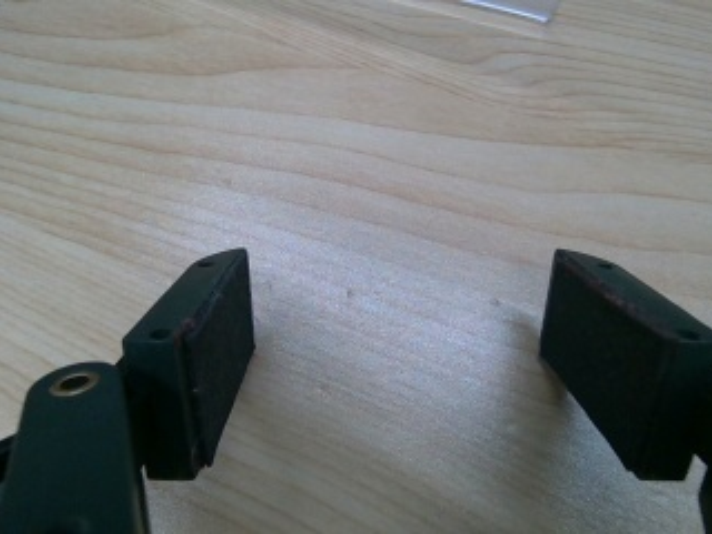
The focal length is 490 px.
The nearer to the camera, of the spot at (617, 78) and the spot at (152, 423), is the spot at (152, 423).
The nearer to the camera, of the spot at (499, 114) and the spot at (628, 332), is the spot at (628, 332).
The camera sees the spot at (686, 170) at a depth of 13.8 centimetres.
The spot at (499, 114) and the spot at (628, 332) sit about 9.5 centimetres from each other.
The camera depth at the spot at (254, 107) is 14.9 centimetres.
The distance from the camera to the spot at (241, 78) comes out to 15.5 centimetres.
distance from the spot at (686, 170) to the spot at (152, 423) is roughly 15.1 centimetres
